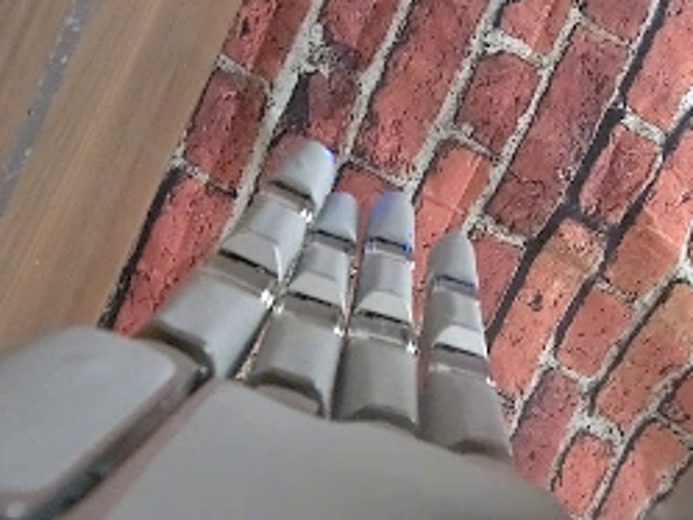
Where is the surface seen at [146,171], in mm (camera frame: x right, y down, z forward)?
(-151, -63, 515)

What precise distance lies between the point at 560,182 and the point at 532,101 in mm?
75

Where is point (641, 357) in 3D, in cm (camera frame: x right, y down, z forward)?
(31.5, 9.6, 61.5)

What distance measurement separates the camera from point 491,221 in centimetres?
59.4

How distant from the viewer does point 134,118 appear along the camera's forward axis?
443 mm

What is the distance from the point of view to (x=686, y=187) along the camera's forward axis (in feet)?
1.857

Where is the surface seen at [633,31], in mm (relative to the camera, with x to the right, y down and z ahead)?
(266, -194, 544)

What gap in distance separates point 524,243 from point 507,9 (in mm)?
202

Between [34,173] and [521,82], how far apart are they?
0.400 meters

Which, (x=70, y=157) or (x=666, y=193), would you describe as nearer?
(x=70, y=157)

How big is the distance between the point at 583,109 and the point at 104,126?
15.72 inches

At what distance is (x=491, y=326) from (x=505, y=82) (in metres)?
0.223

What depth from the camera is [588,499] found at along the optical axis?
663 mm

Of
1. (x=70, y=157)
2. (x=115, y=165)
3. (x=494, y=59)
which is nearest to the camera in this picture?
(x=70, y=157)

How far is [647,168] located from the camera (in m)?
0.562

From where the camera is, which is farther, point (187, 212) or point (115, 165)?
point (187, 212)

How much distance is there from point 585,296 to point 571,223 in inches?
2.97

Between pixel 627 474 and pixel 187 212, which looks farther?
pixel 627 474

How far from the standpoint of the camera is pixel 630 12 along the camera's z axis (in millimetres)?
543

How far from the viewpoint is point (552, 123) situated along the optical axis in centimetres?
55.8

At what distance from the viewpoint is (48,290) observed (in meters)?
0.430

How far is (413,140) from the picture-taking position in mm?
576

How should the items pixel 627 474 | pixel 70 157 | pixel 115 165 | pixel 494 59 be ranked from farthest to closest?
pixel 627 474 → pixel 494 59 → pixel 115 165 → pixel 70 157
